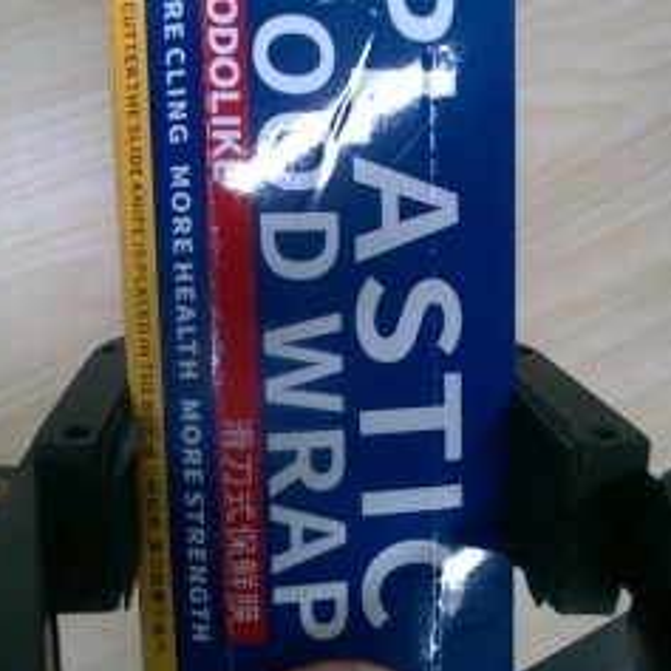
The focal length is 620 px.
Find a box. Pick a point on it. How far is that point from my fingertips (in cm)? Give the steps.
Where the fingertips would meet: at (301, 380), depth: about 11.4 cm
Box: at (318, 111), depth: about 7.9 cm
Ahead = object depth - fingertip depth = 7.9 - 11.4 = -3.5 cm
Right of the fingertips: about -0.1 cm
Down from the fingertips: about -3.7 cm
Distance = sqrt(ahead^2 + right^2 + down^2) = sqrt((-3.5)^2 + (-0.1)^2 + (-3.7)^2) = 5.1 cm
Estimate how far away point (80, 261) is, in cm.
23.1
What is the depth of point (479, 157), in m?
0.081
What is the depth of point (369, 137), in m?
0.080
